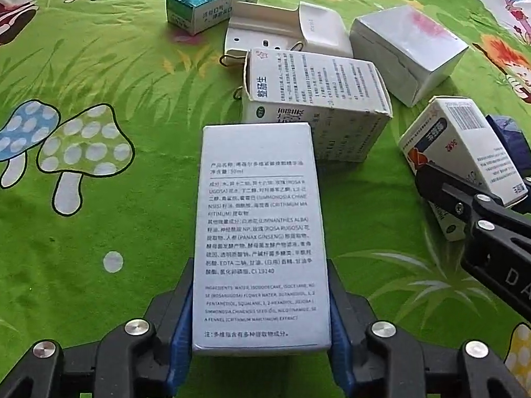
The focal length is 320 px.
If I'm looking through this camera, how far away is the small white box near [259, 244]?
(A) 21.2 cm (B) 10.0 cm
(B)
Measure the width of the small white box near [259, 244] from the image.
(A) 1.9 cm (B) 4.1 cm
(B)
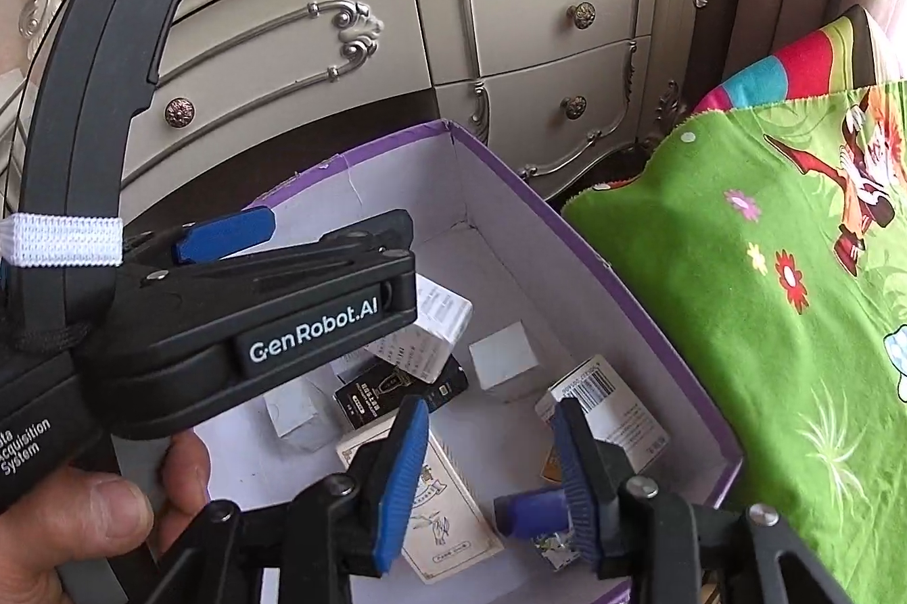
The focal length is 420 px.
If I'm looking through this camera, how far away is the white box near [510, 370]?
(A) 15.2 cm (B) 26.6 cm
(B)
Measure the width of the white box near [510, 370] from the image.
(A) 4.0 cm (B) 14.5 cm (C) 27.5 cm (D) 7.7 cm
(A)
